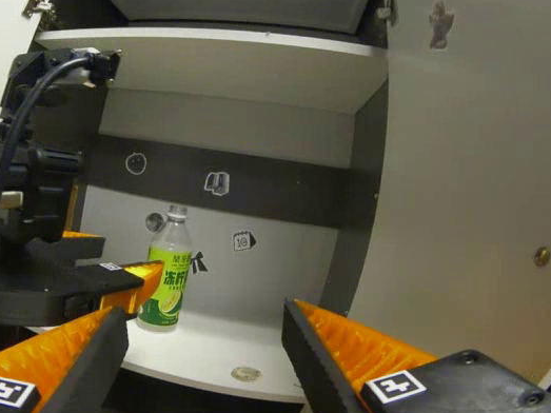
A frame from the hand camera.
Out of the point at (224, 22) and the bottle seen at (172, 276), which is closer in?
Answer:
The bottle seen at (172, 276) is closest.
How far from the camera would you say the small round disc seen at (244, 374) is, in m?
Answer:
0.376 meters, roughly.
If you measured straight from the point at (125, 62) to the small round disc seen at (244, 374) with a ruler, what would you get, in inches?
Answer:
roughly 20.5 inches
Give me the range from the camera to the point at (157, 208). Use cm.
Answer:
About 55.8 centimeters.
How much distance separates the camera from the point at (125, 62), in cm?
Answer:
Around 41.9 centimeters.
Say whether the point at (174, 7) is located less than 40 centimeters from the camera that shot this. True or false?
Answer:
false
